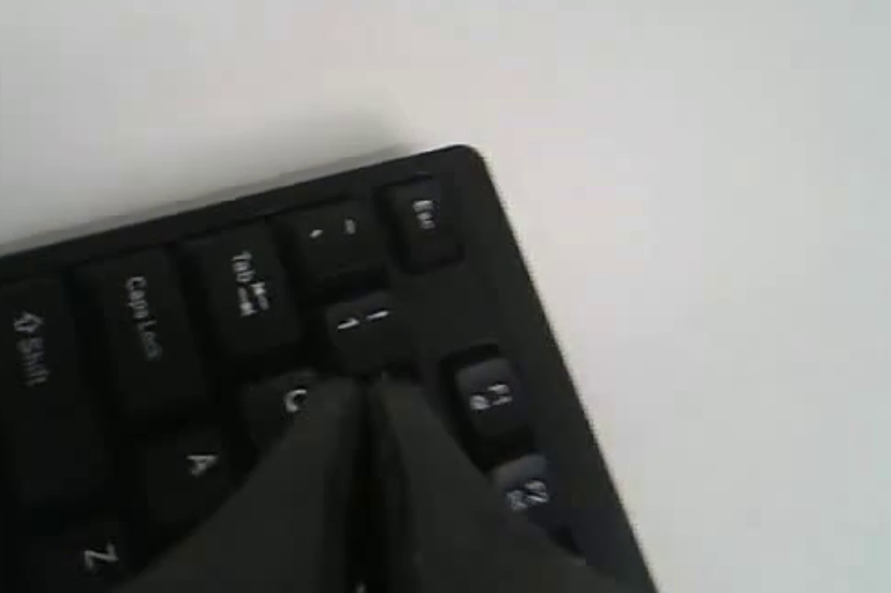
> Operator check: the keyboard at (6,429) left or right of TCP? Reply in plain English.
To center on the keyboard at (6,429), the arm must translate left.
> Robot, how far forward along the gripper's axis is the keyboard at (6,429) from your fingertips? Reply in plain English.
The approach depth from the fingertips to the keyboard at (6,429) is about 1.1 inches.
